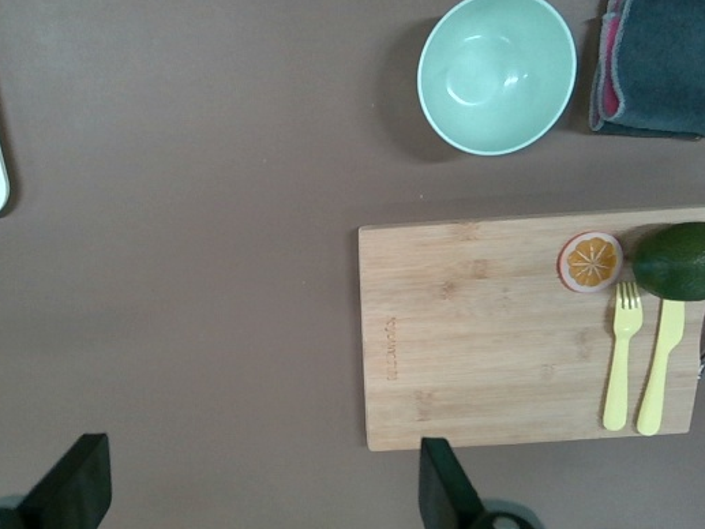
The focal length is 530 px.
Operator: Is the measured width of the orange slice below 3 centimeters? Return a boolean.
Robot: False
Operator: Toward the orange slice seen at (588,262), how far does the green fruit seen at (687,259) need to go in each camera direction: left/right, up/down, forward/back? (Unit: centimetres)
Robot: Left 5.1 centimeters, down 0.3 centimeters, forward 5.6 centimeters
